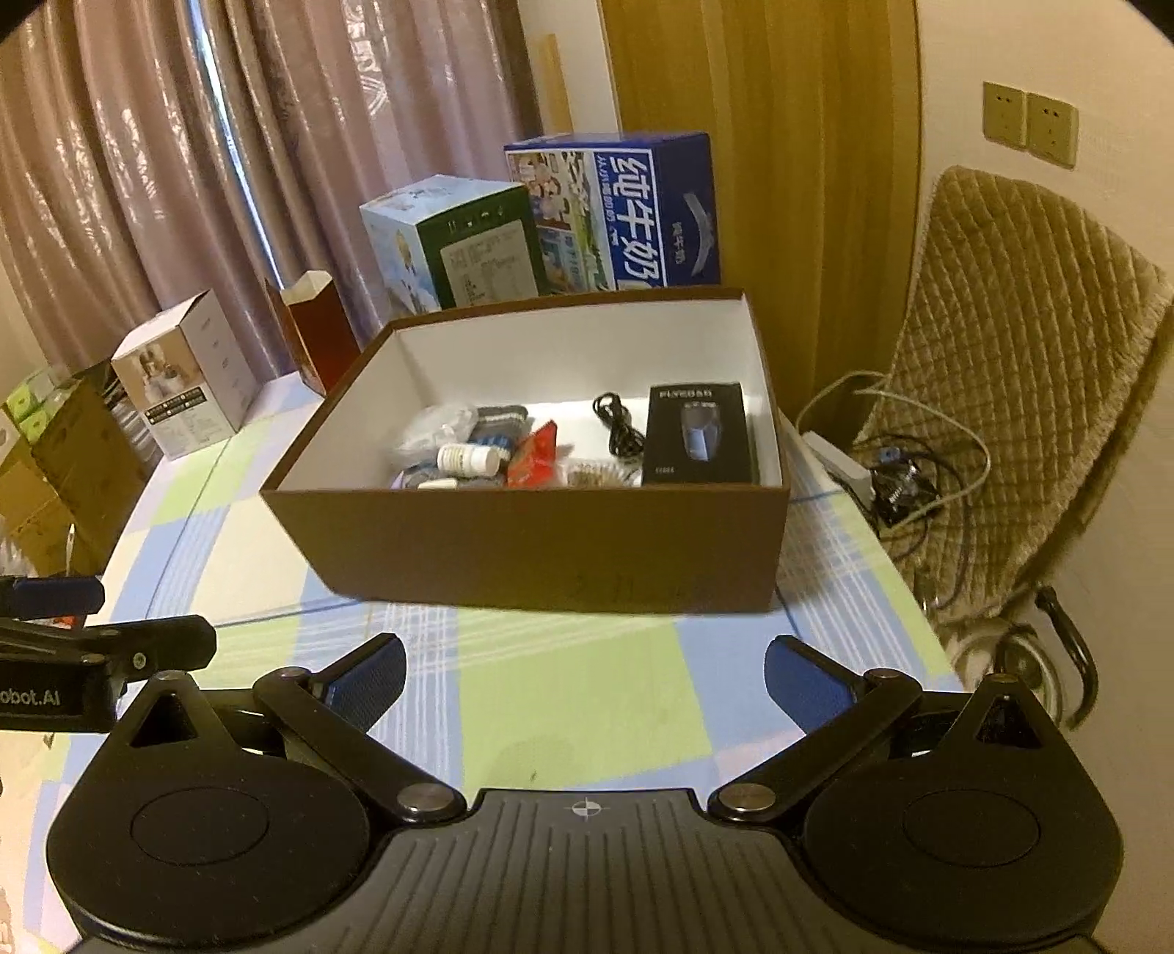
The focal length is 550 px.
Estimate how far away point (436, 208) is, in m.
0.476
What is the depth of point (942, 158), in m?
0.586
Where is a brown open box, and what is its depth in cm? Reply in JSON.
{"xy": [529, 544], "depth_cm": 32.0}
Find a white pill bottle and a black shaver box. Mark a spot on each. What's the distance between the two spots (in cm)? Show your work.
White pill bottle: at (470, 459), depth: about 43.6 cm
Black shaver box: at (701, 437), depth: about 40.2 cm
Offset in the image plane: about 18.0 cm
Depth offset = 43.6 - 40.2 = 3.4 cm
Distance = sqrt(offset in the image plane^2 + depth offset^2) = sqrt(18.0^2 + 3.4^2) = 18.3 cm
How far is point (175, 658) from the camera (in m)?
0.139
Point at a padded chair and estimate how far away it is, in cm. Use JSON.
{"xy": [1028, 382], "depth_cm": 52.4}
